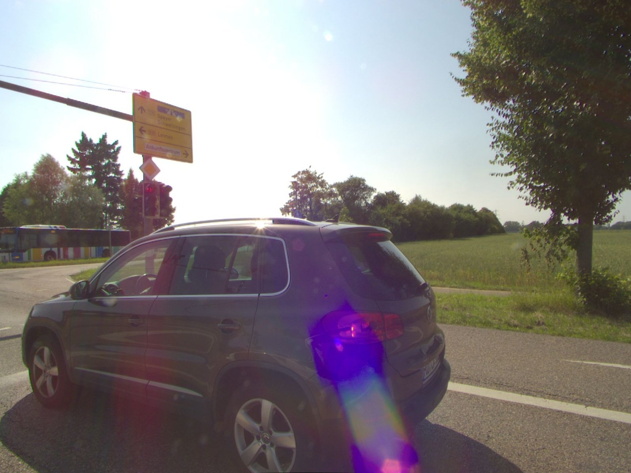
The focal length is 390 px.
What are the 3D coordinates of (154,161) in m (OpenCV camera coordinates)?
(-5.91, -2.66, 14.08)

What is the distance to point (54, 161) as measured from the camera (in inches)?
1710

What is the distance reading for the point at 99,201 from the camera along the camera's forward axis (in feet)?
152

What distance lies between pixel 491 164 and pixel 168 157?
36.3 ft

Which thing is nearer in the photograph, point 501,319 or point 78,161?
point 501,319

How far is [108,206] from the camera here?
5638cm

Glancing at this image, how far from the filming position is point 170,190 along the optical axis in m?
14.0

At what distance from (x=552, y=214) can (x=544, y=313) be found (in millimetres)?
2133

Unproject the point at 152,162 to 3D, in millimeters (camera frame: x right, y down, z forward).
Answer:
(-5939, -2577, 13911)

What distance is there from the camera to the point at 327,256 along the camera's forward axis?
2402 mm

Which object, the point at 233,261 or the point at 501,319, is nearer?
the point at 233,261

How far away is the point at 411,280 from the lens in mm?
2657

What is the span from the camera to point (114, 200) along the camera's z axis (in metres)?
60.3

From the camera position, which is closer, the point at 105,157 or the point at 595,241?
the point at 595,241

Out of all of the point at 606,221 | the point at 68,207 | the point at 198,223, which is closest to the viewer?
the point at 198,223

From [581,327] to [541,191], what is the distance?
2872 mm

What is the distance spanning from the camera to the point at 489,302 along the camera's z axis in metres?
9.54

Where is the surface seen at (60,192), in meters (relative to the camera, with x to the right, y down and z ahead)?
(-30.52, -5.06, 45.57)

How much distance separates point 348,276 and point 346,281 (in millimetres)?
34

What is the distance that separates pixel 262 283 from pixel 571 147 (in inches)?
300

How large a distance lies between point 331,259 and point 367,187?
5001 centimetres

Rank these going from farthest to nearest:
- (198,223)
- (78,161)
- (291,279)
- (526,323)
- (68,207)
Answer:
(78,161), (68,207), (526,323), (198,223), (291,279)

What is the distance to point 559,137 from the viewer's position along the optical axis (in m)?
7.40
